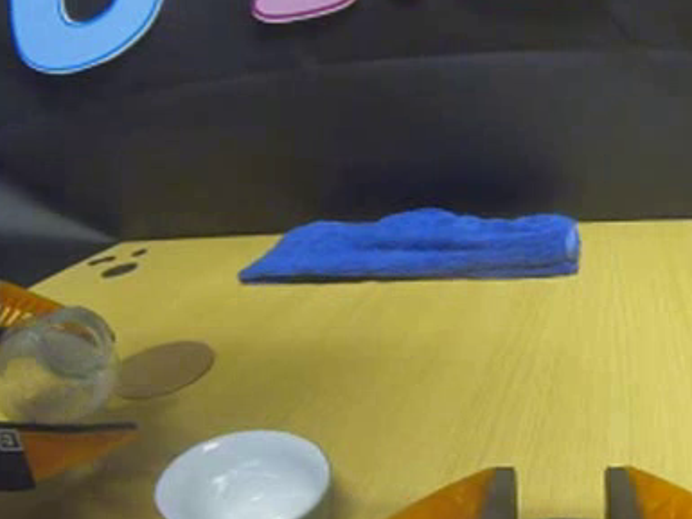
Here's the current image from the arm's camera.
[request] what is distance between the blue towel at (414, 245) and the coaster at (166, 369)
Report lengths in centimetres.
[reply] 28.0 centimetres
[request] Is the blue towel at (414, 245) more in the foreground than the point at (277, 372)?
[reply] no
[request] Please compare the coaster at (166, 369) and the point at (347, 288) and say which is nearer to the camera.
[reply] the coaster at (166, 369)
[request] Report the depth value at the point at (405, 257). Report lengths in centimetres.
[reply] 55.7 centimetres
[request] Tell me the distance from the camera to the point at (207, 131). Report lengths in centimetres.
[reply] 69.7 centimetres
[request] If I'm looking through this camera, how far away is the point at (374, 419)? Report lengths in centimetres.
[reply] 34.4 centimetres
